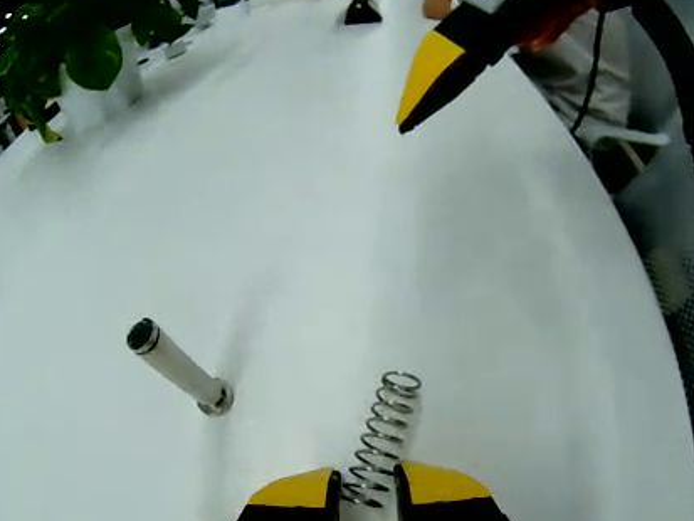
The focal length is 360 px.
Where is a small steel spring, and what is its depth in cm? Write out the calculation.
Pixel: (380, 431)
Edge pixels: (363, 431), (406, 447)
Apparent span = √((406 - 363)² + (447 - 431)²) = 46 px
True span ≈ 1.8 cm
Distance from the camera = focal length × true span / apparent span = 360 × 1.8 / 46 = 14.1 cm
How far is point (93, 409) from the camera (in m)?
0.142
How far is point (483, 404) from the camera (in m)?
0.136
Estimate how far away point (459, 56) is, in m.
0.119
